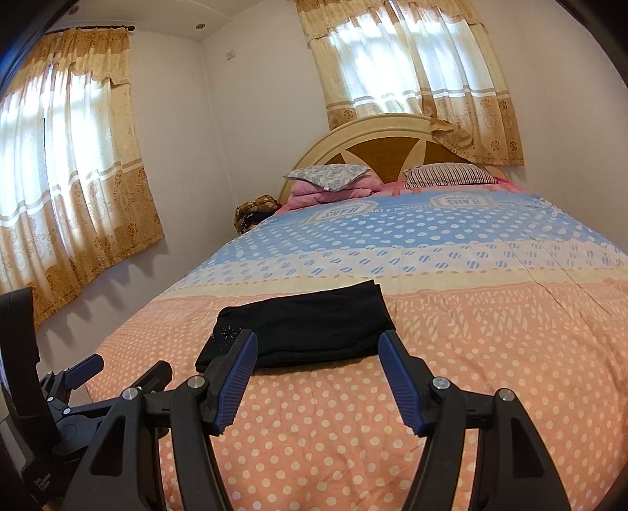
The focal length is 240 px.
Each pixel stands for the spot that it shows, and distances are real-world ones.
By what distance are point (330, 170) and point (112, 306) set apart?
1.581 metres

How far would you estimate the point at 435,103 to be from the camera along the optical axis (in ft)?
4.186

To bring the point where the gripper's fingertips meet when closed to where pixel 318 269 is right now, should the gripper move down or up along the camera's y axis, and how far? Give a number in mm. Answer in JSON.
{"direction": "up", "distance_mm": 41}

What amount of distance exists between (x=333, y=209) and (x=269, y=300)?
880mm

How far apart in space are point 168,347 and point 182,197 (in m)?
1.546

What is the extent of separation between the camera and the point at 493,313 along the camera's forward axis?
0.289m

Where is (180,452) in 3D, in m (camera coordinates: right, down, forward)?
(-0.039, 0.051, 0.045)

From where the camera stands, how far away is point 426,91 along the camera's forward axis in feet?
4.038

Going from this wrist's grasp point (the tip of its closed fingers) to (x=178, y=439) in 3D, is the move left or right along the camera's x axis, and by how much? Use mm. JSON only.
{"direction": "left", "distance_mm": 42}

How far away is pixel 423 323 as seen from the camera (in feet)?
1.084

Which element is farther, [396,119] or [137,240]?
[396,119]

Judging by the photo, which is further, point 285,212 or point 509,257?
point 285,212

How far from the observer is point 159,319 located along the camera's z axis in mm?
533

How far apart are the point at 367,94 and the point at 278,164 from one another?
0.937 meters

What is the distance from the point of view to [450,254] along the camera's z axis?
500 mm

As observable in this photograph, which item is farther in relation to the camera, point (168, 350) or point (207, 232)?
point (207, 232)

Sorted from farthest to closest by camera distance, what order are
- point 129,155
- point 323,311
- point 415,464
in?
point 129,155 > point 323,311 > point 415,464

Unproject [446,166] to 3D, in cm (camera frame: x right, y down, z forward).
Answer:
(82.6, -66.6, 128.3)

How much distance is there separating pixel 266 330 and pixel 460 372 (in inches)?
10.98

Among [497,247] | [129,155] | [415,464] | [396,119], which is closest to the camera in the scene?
[415,464]

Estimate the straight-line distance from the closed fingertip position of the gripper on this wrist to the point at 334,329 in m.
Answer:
0.217

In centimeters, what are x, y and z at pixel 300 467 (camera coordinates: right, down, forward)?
(-1.7, 19.6, 18.1)

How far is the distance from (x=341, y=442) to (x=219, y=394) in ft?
0.635

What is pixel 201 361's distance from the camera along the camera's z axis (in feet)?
1.073

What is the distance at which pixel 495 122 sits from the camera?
112.4 centimetres

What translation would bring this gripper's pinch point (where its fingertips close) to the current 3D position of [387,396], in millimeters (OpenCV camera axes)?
(77, 105, 108)

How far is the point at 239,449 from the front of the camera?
0.205 metres
